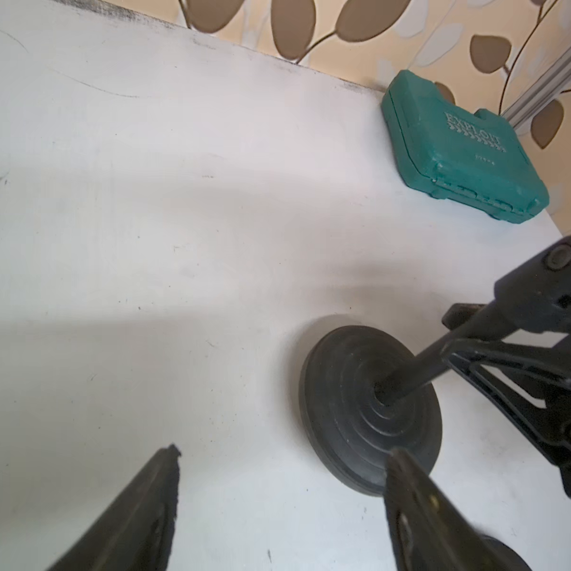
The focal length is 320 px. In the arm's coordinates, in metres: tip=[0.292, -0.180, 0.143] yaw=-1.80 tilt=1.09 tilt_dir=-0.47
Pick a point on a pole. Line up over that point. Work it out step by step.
Pole: at (416, 370)
Going straight down, the gripper lands at: (197, 486)
Error right in the image: about 0.110 m
Error up in the image: about 0.056 m
Image right, in the arm's axes = (cos(yaw), sin(yaw)) = (cos(-1.80), sin(-1.80)) = (-0.227, -0.974)
Image up, in the arm's axes = (-sin(yaw), cos(yaw)) = (0.974, -0.227)
Move = error right * image right + error up * image up = 0.110 * (-0.227, -0.974) + 0.056 * (0.974, -0.227) = (0.030, -0.120) m
Goal = tip + move = (0.292, -0.180) + (0.030, -0.120) = (0.322, -0.300) m
Distance to move = sqrt(0.030^2 + (-0.120)^2) = 0.124 m
Lined up already (within 0.02 m)? 0.124 >= 0.02, so no
